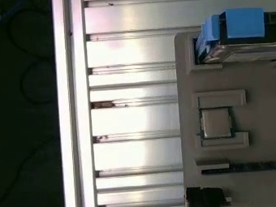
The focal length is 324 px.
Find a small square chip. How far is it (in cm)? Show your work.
Pixel: (214, 121)
Opposite edges: (201, 123), (230, 123)
Apparent size = 230 - 201 = 29 px
Actual size ~ 3.3 cm
Distance from the camera = focal length * actual size / apparent size = 324 * 3.3 / 29 = 36.9 cm
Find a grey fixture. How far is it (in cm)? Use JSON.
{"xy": [273, 123], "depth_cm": 37.1}
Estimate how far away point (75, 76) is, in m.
0.382
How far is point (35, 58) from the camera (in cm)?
119.9
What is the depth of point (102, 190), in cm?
37.3
